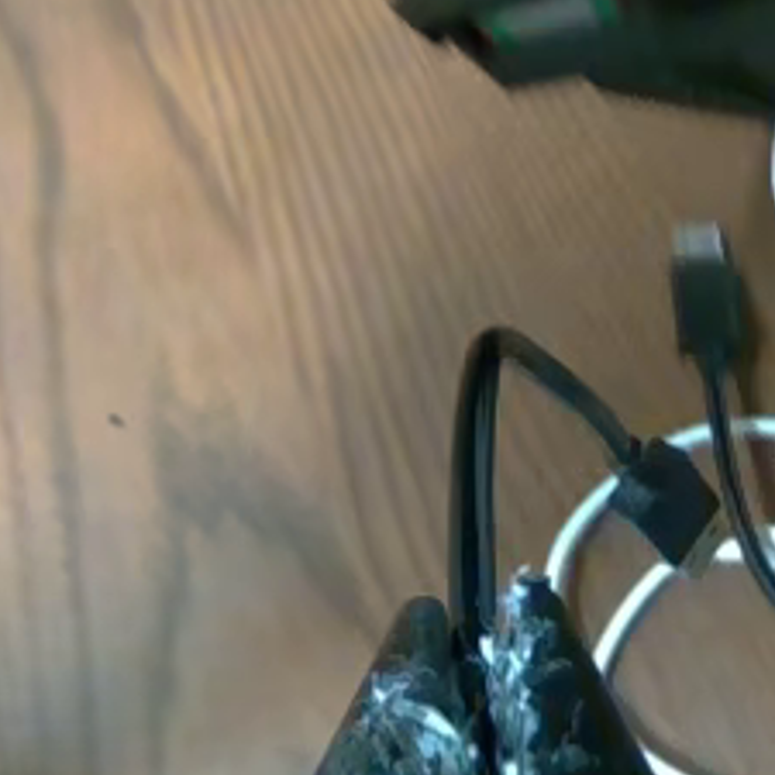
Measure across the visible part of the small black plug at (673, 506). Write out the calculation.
Physical size ≈ 2.7 cm
Edge pixels: (629, 462), (714, 547)
Apparent size = √((714 − 629)² + (547 − 462)²) = 120 px
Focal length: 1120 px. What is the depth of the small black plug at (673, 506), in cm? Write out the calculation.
Distance from the camera = focal length × physical size / apparent size = 1120 × 2.7 / 120 = 25.2 cm
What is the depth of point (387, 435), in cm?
29.5
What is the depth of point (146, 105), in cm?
38.3
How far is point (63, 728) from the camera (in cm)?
28.0
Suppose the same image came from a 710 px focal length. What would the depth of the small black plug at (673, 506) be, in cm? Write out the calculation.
Distance from the camera = focal length × physical size / apparent size = 710 × 2.7 / 120 = 16.0 cm
